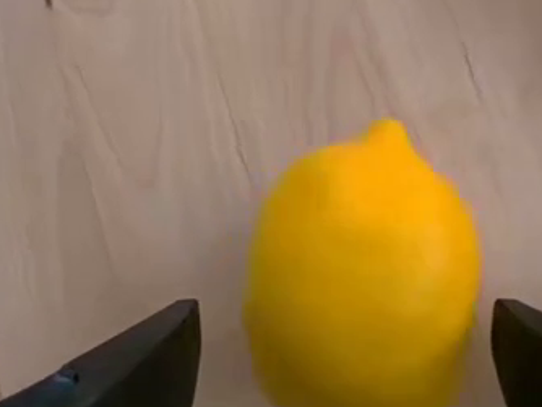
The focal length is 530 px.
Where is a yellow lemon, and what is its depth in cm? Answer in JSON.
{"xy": [362, 286], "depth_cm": 9.6}
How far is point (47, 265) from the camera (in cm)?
15.7
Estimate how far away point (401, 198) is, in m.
0.100
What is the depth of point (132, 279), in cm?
15.1
